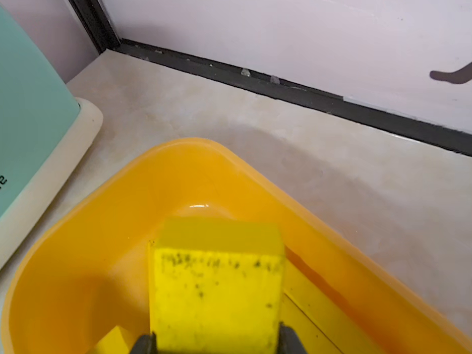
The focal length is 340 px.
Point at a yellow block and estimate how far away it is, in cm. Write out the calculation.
Location: (217, 260)
Edge pixels: (157, 344), (276, 344)
Span in the image = 276 - 157 = 119 px
True span ≈ 2.9 cm
Depth = focal length * true span / span in the image = 340 * 2.9 / 119 = 8.3 cm
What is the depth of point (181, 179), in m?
0.262
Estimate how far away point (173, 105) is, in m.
0.378
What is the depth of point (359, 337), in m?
0.169
